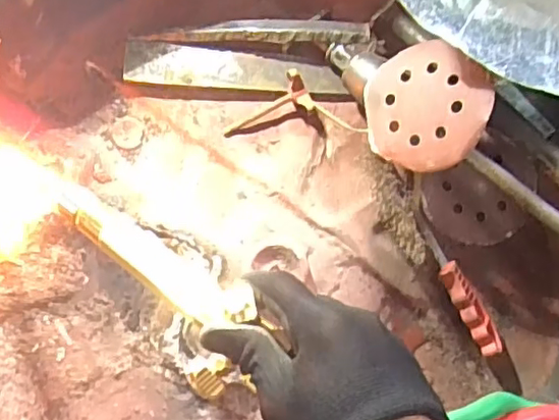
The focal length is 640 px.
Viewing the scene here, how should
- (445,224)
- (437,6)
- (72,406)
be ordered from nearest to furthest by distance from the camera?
(437,6) → (72,406) → (445,224)

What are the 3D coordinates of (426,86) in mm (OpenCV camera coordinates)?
(128, -108, 562)

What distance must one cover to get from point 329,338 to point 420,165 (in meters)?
0.276

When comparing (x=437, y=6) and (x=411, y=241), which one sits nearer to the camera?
(x=437, y=6)

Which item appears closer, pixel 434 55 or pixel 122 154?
pixel 434 55

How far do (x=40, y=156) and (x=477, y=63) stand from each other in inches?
15.65

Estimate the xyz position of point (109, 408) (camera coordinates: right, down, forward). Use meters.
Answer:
(-0.156, 0.182, 0.592)

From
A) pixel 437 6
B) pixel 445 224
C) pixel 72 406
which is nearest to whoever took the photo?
pixel 437 6

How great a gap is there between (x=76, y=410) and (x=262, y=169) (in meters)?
0.278

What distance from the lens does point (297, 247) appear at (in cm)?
59.0

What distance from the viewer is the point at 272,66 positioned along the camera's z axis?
0.641 metres

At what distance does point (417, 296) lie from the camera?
0.637 metres

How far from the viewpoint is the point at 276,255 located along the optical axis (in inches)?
21.70

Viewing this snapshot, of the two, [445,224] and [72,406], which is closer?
[72,406]

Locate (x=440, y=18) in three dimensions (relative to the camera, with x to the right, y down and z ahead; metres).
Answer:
(0.129, -0.153, 0.515)

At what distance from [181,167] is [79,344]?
0.190 m

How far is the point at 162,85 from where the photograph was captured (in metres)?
0.626

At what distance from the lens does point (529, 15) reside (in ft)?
1.717

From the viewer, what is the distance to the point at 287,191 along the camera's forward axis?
1.983 ft

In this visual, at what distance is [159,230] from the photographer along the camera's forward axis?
0.604 metres

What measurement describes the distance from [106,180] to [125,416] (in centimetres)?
22.0

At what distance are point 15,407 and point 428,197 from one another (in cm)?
42.7

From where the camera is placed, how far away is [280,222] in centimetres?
59.7
